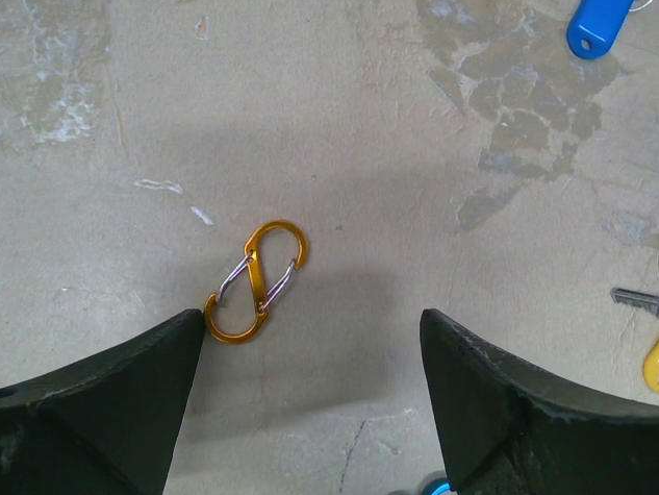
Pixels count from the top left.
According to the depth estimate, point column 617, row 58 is 0.192m from the camera.
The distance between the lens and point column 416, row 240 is 0.171m.
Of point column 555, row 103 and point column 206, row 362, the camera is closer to point column 206, row 362.
